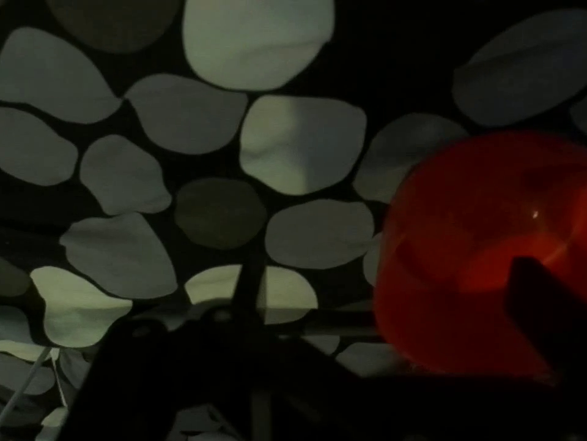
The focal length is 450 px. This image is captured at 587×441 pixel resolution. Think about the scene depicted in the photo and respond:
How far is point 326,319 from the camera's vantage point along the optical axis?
29.1cm

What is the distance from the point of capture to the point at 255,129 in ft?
0.623

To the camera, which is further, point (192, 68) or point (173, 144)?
point (173, 144)

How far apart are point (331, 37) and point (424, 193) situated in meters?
0.069

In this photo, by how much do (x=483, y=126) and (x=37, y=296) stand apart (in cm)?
33.5

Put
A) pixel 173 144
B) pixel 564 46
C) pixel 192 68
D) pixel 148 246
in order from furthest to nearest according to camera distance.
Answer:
pixel 148 246
pixel 173 144
pixel 192 68
pixel 564 46

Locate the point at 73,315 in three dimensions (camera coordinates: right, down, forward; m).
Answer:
(-0.169, 0.073, 0.349)

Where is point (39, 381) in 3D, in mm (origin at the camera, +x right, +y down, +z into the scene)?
(-302, 191, 539)

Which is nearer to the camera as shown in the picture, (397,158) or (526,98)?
(526,98)

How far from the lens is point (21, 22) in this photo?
0.175 meters

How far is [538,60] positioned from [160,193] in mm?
176

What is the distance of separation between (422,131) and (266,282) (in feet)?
0.441

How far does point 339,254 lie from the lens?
23.9 cm

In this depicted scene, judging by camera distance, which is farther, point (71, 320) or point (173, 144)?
point (71, 320)

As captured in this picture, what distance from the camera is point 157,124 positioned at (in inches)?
7.81

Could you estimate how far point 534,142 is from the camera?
15.8cm

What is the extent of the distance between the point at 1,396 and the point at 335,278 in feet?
1.905

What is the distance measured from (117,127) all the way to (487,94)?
6.15 inches

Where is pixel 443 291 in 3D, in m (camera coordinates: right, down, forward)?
(0.066, 0.031, 0.196)

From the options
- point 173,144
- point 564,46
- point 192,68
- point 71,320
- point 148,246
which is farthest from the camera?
point 71,320

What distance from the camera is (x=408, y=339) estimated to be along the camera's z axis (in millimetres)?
187

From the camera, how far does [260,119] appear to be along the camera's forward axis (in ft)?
0.609

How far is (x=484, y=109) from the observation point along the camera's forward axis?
16.6 cm
